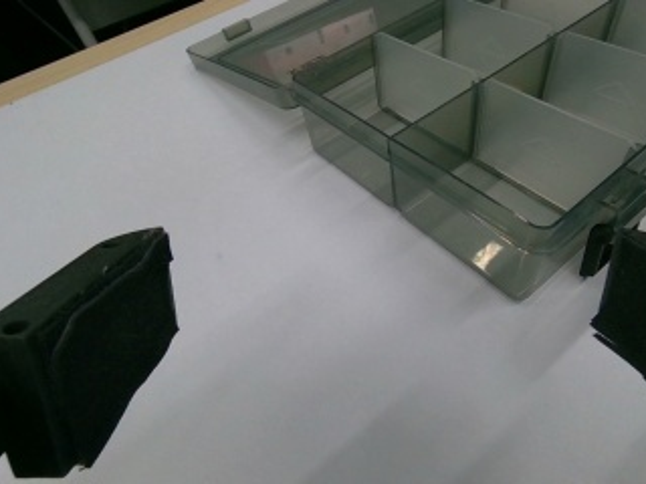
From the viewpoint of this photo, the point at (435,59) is 18.1 cm away.
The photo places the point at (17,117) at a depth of 29.7 cm.
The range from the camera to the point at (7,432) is 6.1 cm.
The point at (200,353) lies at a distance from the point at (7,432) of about 10.1 cm.
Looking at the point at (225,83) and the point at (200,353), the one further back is the point at (225,83).
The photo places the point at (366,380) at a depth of 14.3 cm.
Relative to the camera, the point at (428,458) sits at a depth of 12.4 cm.
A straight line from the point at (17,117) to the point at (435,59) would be 27.2 cm long.
